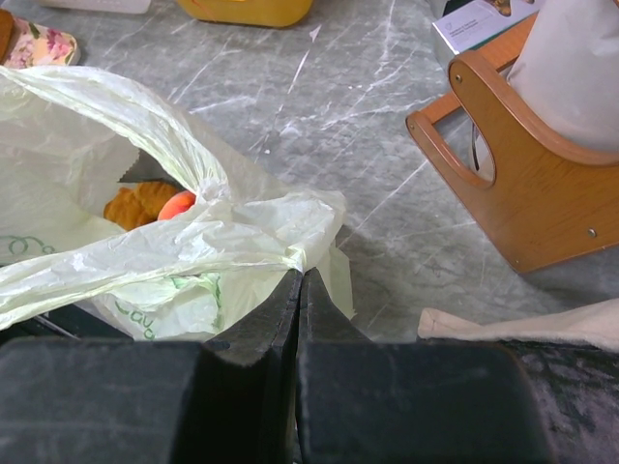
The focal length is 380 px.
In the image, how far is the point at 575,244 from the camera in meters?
0.24

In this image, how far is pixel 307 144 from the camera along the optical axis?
43.4 cm

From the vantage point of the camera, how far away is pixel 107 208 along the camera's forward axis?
391 millimetres

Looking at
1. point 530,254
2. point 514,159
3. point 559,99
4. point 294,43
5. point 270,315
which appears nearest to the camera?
point 270,315

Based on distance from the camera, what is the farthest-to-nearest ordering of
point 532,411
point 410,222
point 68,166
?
point 410,222, point 68,166, point 532,411

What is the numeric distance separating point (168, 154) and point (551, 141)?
0.22 metres

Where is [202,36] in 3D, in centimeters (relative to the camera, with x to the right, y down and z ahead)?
(-15.0, -25.5, 49.5)

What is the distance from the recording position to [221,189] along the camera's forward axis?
0.22 meters

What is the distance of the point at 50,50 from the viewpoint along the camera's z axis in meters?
0.53

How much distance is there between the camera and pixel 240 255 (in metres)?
0.18

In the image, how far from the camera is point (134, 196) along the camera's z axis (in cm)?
39.8

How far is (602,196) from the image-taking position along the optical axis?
7.55 inches

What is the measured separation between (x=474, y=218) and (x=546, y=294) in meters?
0.10

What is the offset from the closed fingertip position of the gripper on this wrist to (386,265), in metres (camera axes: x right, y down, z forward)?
(0.077, 0.018, 0.240)

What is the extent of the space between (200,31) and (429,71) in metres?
0.30

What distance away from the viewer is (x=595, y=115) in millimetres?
178

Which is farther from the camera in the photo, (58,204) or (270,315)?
(58,204)

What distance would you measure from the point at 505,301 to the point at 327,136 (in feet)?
0.83

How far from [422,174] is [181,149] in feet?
0.85

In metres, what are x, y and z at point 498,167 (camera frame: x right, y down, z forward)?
(0.132, -0.045, 0.275)

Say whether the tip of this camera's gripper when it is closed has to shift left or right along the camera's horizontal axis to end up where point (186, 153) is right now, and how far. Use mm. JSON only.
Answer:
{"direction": "left", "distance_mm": 75}

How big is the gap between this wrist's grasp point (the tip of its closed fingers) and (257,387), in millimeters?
101

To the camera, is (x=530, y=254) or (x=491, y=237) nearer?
(x=530, y=254)

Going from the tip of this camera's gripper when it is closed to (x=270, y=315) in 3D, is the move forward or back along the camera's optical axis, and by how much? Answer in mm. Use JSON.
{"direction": "back", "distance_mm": 54}

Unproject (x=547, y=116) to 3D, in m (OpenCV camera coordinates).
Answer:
(0.128, -0.063, 0.208)

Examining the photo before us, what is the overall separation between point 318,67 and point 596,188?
0.34 metres
